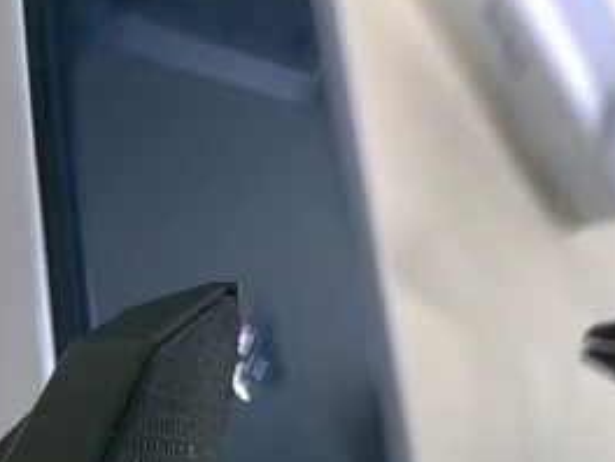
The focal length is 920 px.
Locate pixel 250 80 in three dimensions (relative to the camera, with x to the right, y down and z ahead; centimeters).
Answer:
(-1.3, -3.5, 21.6)

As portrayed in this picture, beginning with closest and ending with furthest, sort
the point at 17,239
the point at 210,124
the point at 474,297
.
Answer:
the point at 17,239 → the point at 210,124 → the point at 474,297

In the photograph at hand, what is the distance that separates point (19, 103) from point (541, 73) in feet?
0.772

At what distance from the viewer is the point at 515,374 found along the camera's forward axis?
0.297 meters

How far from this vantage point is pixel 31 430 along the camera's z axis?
0.233ft

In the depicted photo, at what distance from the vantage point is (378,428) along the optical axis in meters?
0.220

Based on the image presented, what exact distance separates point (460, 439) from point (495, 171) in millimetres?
108

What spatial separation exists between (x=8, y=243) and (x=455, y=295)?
157 millimetres

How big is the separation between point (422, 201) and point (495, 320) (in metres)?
0.051

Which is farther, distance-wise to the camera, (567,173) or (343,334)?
(567,173)

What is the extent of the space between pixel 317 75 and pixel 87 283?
9.7 centimetres

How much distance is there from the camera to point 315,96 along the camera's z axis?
0.234m

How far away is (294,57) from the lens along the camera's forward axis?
0.762 ft

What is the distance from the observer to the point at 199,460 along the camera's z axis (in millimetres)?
90

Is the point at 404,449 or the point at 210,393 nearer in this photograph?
the point at 210,393

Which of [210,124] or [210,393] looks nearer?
[210,393]

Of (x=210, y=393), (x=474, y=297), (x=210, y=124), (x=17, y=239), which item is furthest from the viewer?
(x=474, y=297)

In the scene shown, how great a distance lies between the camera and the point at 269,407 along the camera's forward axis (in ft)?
0.630

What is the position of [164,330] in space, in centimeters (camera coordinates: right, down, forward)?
(-1.2, 0.9, 8.4)

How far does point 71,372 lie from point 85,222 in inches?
3.67

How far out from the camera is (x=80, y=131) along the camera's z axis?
0.172 metres

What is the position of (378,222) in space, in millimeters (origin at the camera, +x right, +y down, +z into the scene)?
(20, -2, 249)

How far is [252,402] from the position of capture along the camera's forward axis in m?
0.189
